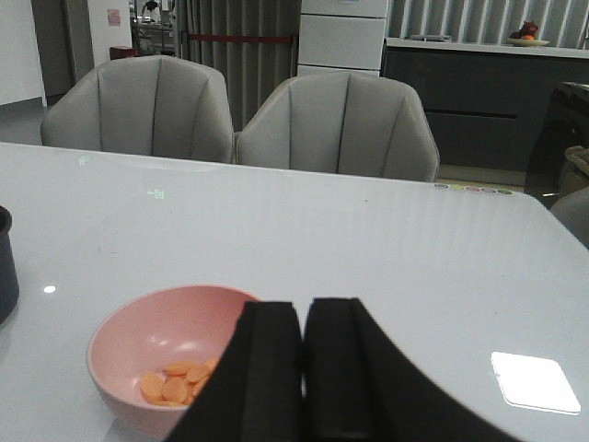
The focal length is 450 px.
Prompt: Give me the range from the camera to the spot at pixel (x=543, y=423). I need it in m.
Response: 0.343

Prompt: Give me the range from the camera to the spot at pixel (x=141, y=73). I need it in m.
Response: 1.211

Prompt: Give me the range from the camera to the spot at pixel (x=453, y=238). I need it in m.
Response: 0.644

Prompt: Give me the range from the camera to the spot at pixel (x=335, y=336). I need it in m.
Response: 0.100

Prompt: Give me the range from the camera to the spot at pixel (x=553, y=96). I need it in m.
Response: 2.022

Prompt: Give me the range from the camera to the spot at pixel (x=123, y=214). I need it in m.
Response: 0.663

